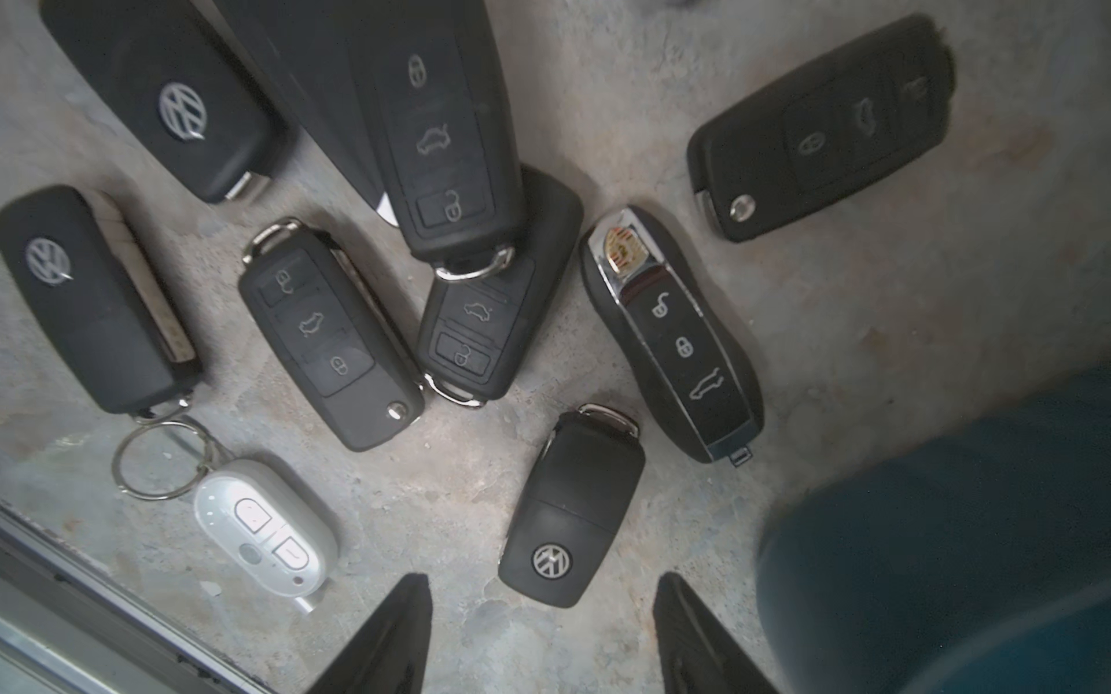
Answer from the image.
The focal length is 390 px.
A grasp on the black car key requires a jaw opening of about 1.4 in.
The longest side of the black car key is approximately 2.7 in.
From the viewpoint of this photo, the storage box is 3.9 in away.
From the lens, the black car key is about 5.1 in away.
